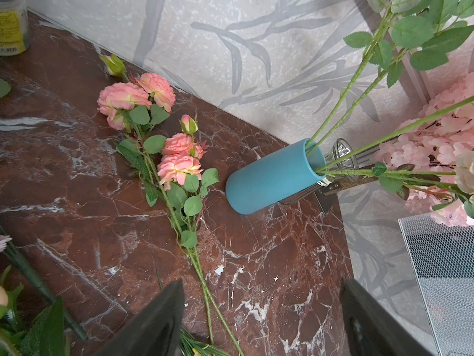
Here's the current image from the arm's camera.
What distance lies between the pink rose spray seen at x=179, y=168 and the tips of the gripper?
11.2 inches.
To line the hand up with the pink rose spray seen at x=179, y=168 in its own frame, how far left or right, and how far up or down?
5.5 inches to the left, 2.0 inches down.
